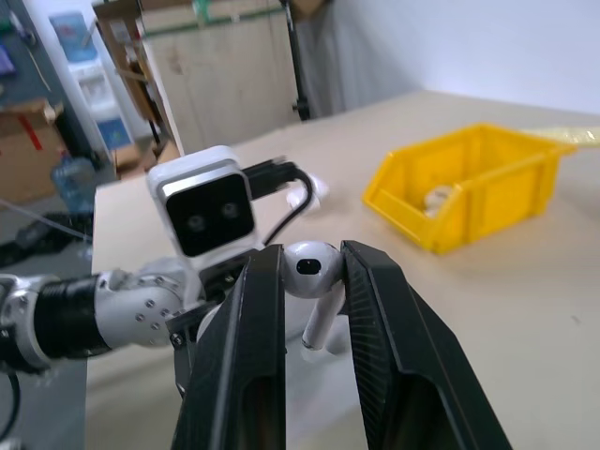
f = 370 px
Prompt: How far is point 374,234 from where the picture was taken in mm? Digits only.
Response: 404

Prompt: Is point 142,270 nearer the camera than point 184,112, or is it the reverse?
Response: point 142,270

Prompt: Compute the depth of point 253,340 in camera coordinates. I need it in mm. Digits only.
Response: 62

